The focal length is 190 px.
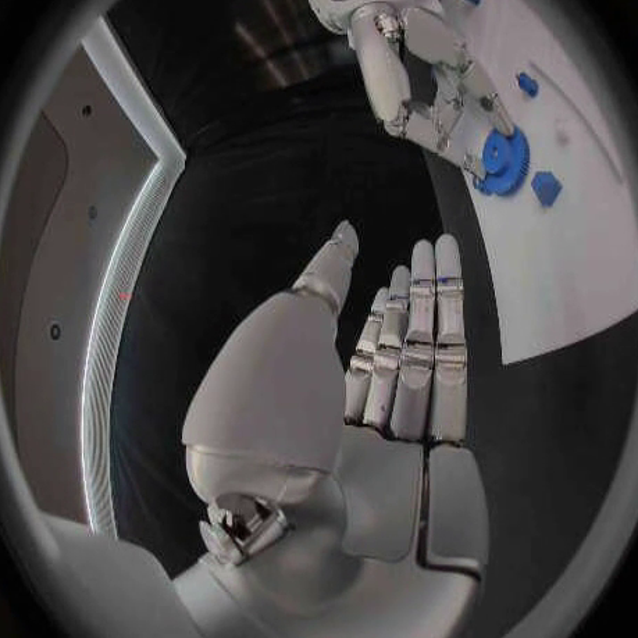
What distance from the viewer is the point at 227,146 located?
3.945ft

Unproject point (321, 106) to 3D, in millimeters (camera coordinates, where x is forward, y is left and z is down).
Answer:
(1085, -15, -1285)

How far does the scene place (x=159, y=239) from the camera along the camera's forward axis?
102.9cm

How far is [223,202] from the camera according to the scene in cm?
97.8

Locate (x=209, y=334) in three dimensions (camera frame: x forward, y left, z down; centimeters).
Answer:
(74.4, 47.6, 5.5)

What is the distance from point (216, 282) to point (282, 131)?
1.020 m

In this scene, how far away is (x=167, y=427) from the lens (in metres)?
0.653

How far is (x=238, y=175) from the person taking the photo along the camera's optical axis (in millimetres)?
1034

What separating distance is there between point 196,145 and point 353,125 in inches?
53.33

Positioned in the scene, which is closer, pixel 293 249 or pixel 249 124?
pixel 293 249

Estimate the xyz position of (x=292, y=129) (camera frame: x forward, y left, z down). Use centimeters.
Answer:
(108.6, 19.3, -107.6)

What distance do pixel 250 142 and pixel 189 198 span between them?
564mm

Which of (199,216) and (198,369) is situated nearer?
(198,369)

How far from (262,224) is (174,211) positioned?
872 millimetres

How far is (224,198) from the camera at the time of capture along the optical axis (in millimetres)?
988

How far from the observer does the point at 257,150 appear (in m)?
1.083

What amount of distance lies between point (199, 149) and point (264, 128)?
65.1 cm

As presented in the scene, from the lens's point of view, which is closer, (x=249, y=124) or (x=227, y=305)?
(x=227, y=305)

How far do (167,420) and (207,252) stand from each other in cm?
70.0

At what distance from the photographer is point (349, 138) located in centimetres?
91.9

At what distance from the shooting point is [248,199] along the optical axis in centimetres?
93.8
